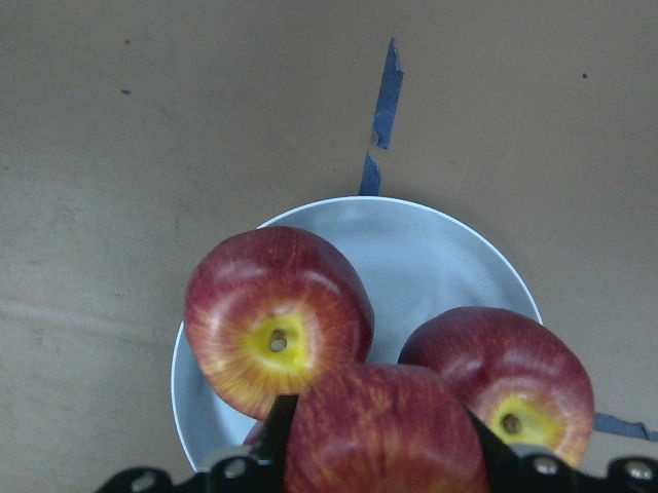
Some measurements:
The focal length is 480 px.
The nearer to the camera, of the surface at [355, 394] and the surface at [150, 391], is the surface at [355, 394].
From where the picture was taken, the surface at [243, 391] is about 17.3 centimeters away.
The distance between the lens and the surface at [183, 31] is 22.9 centimeters.
The distance between the lens and the surface at [108, 449] is 24.7 centimeters.
Between the surface at [556, 222] and the surface at [243, 391], the distance is 17.3 centimeters.
